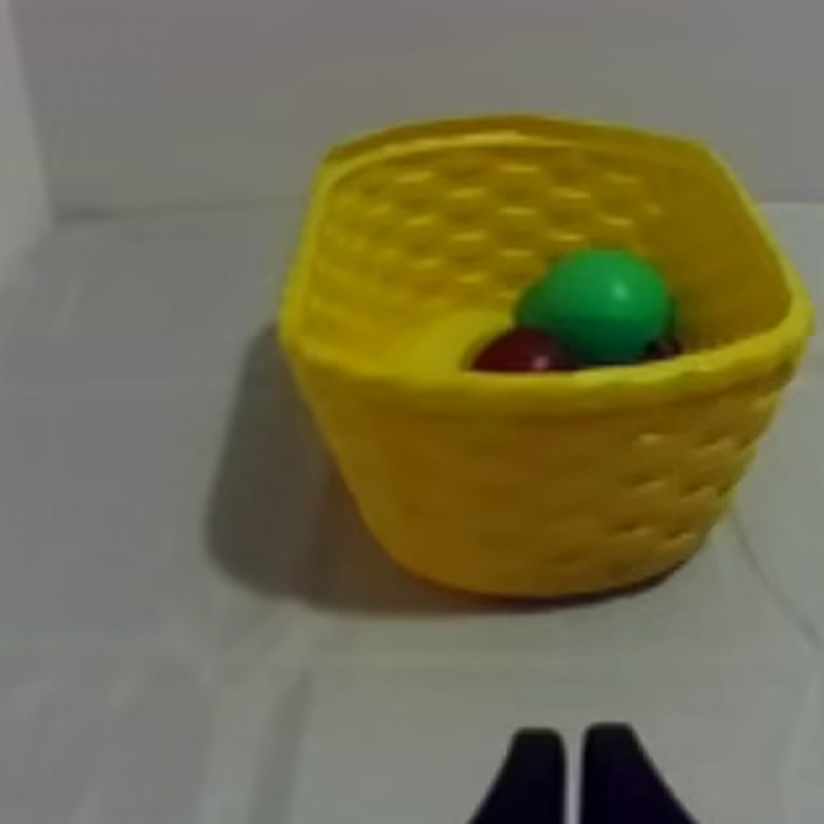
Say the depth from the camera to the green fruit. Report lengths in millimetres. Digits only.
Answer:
436
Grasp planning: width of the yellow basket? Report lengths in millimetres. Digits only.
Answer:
162
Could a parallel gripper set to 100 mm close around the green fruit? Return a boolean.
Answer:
True
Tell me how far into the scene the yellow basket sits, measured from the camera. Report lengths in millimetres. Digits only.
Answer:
323
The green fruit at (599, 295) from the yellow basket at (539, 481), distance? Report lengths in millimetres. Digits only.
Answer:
143
